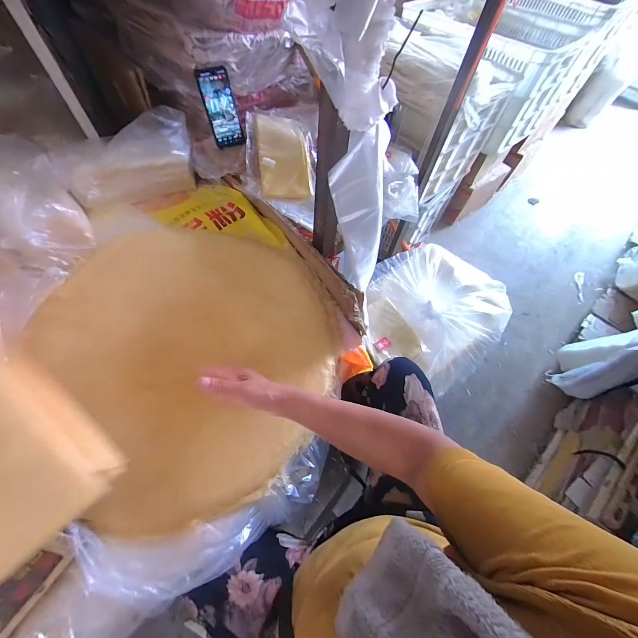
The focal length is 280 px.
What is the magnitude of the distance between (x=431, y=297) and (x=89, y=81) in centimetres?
143.0

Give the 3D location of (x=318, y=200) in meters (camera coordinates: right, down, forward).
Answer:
(-0.001, -0.225, 0.537)

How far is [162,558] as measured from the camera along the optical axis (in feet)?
1.31

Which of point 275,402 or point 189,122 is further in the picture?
point 189,122

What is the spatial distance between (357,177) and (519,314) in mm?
1319

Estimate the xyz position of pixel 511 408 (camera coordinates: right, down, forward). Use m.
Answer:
(0.710, 0.330, 1.047)

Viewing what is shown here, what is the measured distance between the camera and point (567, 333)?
47.78 inches

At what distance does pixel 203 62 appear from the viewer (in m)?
0.64

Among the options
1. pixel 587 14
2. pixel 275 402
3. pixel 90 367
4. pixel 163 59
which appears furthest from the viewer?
pixel 587 14

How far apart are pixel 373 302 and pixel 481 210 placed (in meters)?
1.15

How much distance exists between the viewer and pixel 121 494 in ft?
1.34

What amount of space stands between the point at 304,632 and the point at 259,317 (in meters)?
0.47

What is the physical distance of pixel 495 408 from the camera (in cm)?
107.0

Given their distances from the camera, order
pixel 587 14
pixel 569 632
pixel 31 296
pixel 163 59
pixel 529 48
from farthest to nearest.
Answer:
pixel 587 14, pixel 529 48, pixel 163 59, pixel 31 296, pixel 569 632

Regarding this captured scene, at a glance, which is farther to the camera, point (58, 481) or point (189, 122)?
point (189, 122)

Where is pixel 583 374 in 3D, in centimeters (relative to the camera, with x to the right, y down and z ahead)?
(85.9, 18.1, 92.3)

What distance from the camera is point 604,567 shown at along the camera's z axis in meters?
0.17

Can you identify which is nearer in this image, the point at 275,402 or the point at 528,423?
the point at 275,402

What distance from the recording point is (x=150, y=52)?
2.330 feet

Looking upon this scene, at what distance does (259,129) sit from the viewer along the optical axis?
2.314 feet

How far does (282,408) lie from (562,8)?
5.821ft

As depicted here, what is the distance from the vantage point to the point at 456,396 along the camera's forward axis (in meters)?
1.09

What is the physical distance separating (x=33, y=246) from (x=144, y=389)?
14.26 inches
